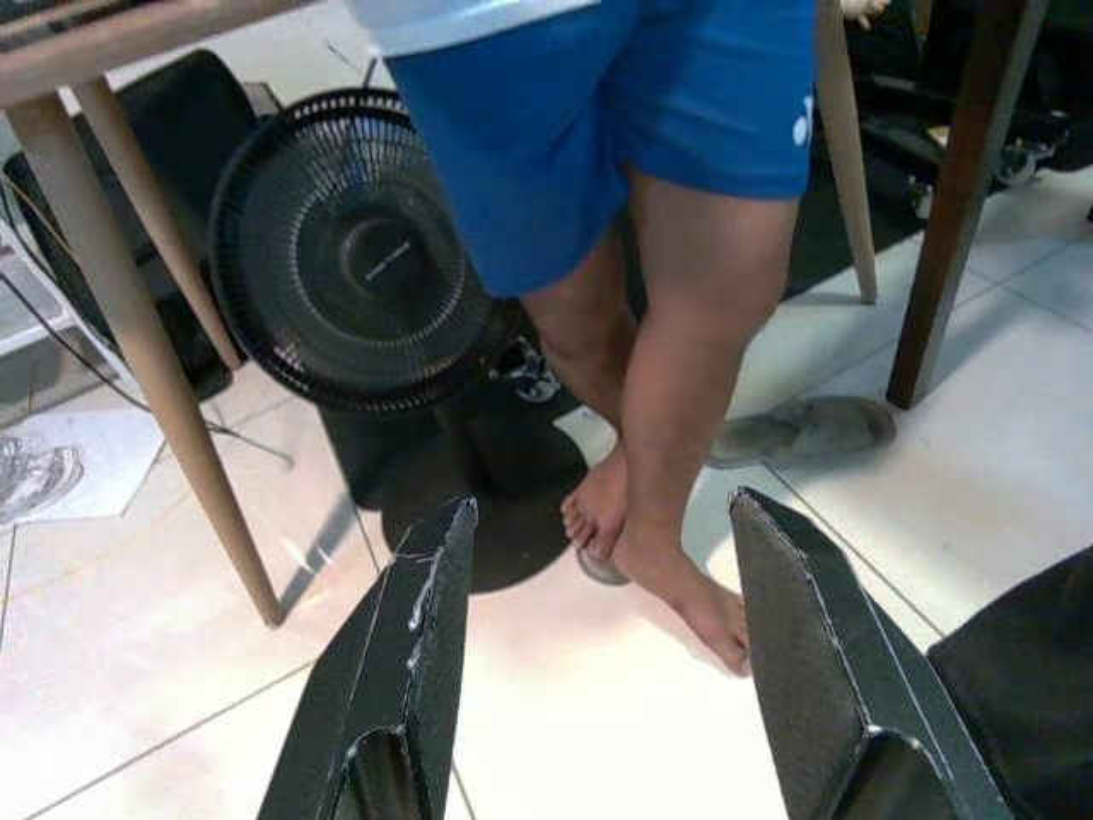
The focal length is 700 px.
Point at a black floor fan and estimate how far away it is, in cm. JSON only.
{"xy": [350, 294], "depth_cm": 68.5}
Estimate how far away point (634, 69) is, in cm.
47.8
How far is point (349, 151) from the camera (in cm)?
66.7
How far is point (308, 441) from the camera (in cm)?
115.7
